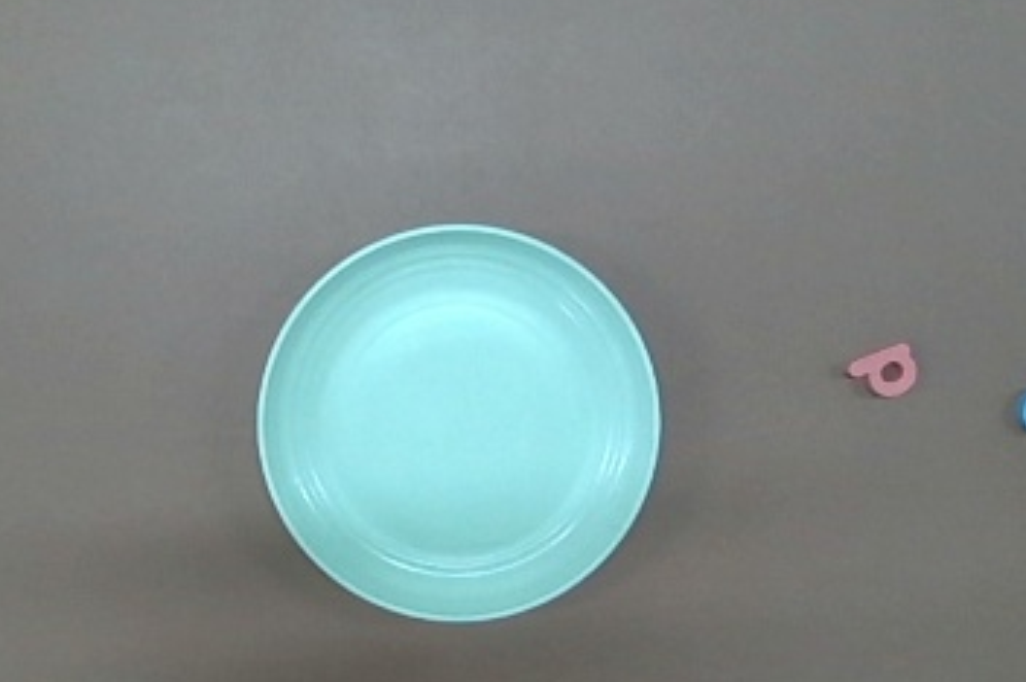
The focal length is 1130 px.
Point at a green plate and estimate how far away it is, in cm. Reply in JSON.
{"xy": [459, 389], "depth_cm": 57.3}
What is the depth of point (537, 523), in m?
0.581
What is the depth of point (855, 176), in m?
0.562
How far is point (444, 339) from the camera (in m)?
0.569
